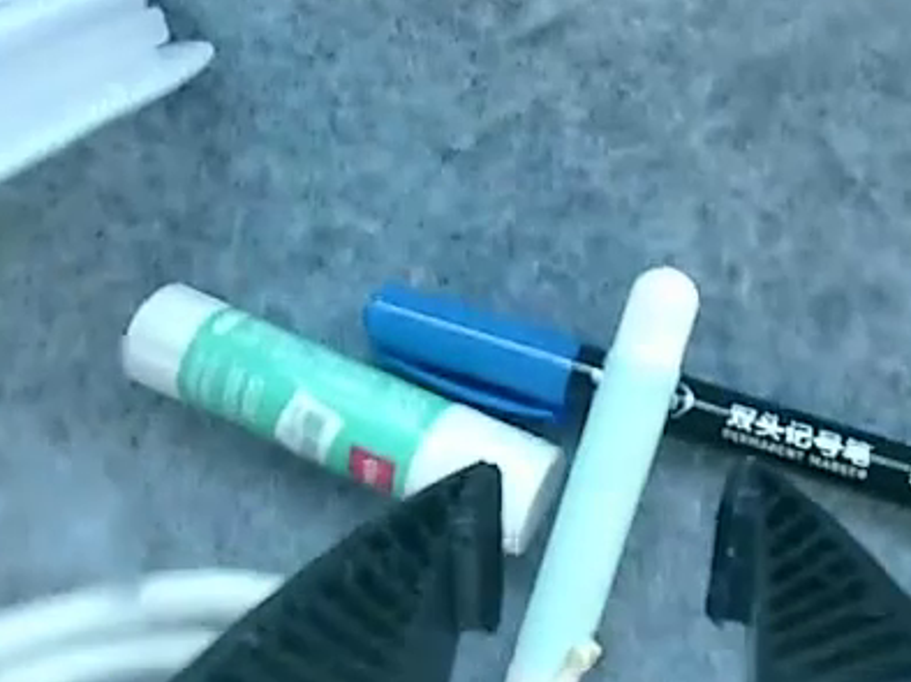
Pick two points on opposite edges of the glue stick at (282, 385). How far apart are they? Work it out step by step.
Real size: about 8.3 cm
Endpoints: (132, 317), (547, 505)
Size in pixels = sqrt((547 - 132)^2 + (505 - 317)^2) = 456 px
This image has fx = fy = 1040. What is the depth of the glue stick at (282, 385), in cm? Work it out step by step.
Depth = focal length * real size / size in pixels = 1040 * 8.3 / 456 = 18.9 cm
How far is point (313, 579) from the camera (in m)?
0.10
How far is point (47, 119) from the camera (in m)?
0.17
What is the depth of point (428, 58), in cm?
19.5
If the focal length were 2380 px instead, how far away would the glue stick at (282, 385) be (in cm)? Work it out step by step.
Depth = focal length * real size / size in pixels = 2380 * 8.3 / 456 = 43.3 cm
